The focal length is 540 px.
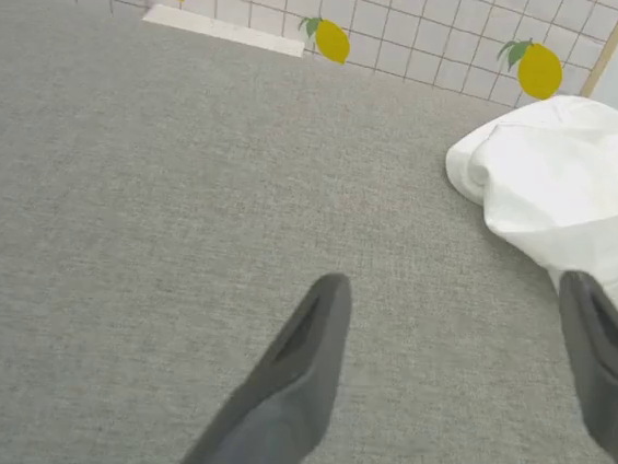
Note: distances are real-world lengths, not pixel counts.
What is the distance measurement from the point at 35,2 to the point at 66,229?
203 mm

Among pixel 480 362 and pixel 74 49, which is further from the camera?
pixel 74 49

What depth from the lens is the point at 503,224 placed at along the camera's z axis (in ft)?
0.734

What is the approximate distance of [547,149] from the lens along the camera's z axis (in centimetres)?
25.1

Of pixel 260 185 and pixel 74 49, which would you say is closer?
pixel 260 185

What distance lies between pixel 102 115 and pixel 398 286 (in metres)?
0.155

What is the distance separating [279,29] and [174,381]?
766 mm

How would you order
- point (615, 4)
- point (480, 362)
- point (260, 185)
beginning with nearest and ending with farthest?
1. point (480, 362)
2. point (260, 185)
3. point (615, 4)

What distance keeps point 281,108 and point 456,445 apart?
0.199 metres

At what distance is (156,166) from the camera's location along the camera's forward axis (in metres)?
0.241

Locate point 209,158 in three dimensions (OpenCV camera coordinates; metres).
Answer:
(-0.042, -0.032, 0.251)

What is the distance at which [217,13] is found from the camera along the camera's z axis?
85.0 cm

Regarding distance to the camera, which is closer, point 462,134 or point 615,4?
point 462,134

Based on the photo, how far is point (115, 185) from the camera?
0.229 m

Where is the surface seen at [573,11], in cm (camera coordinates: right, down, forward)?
(39.4, -33.8, 74.9)

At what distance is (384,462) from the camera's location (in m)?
0.159

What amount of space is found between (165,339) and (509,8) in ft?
2.533

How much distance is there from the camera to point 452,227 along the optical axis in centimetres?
24.3

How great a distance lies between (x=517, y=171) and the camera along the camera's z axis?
0.782ft

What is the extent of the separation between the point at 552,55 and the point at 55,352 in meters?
0.839

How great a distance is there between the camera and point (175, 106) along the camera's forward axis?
0.279 m

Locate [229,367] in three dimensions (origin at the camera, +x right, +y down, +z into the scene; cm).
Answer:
(-2.4, 4.3, 17.6)

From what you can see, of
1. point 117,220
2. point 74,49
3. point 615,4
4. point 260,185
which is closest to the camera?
point 117,220
